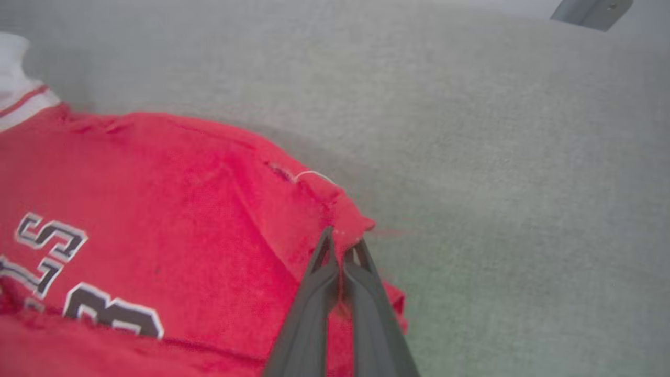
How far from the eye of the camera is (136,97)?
0.720 feet

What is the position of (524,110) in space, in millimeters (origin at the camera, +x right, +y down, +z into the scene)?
(143, -58, 191)

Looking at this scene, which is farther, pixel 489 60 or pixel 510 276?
pixel 489 60

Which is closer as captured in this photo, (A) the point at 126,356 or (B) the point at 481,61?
(A) the point at 126,356

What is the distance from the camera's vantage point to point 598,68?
0.201 metres

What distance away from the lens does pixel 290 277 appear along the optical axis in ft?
0.497

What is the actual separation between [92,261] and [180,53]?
0.185m

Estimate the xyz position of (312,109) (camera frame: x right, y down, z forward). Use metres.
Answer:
(-0.017, -0.060, 0.201)

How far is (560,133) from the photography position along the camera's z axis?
0.184 metres

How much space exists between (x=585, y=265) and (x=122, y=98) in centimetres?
37.3

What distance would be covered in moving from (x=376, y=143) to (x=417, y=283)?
9.9 centimetres

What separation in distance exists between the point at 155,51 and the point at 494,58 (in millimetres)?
299

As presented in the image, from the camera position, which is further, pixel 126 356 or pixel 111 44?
pixel 111 44

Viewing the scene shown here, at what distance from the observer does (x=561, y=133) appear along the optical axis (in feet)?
0.604

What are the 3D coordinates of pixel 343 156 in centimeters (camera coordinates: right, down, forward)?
(0.6, -2.2, 18.7)

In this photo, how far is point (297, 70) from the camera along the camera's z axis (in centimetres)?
21.4

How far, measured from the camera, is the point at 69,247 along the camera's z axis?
16.9 centimetres

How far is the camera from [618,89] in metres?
0.195

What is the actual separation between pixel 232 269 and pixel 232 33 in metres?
0.209

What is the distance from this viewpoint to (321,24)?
0.230 m

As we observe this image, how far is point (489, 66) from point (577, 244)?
14.4 cm
